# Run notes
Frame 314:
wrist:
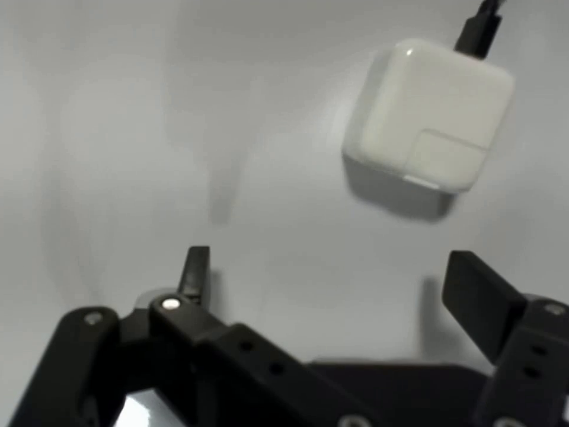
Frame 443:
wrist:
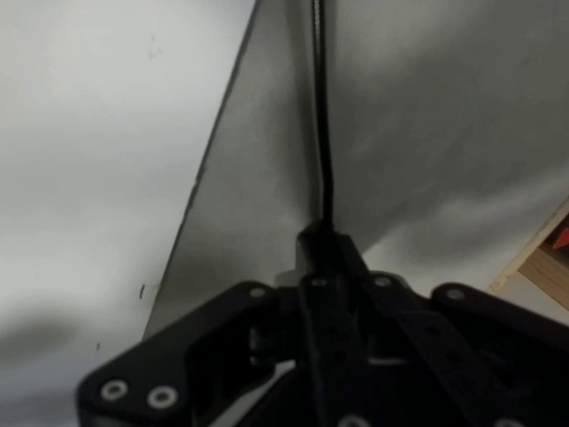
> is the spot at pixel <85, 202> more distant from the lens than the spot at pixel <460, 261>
no
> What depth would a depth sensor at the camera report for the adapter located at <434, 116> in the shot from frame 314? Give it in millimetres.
roughly 151 mm
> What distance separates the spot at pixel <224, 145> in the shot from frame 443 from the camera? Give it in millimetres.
roughly 139 mm
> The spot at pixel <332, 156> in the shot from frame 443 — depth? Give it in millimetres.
roughly 151 mm
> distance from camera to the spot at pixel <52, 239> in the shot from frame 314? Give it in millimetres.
roughly 171 mm
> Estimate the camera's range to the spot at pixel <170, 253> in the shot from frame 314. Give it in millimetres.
roughly 179 mm
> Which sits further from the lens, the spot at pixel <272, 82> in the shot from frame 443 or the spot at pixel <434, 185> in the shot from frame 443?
the spot at pixel <434, 185> in the shot from frame 443
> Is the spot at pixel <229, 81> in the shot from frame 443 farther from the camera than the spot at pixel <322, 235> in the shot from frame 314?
no
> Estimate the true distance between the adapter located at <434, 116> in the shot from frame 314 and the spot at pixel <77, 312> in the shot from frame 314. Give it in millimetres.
roughly 125 mm
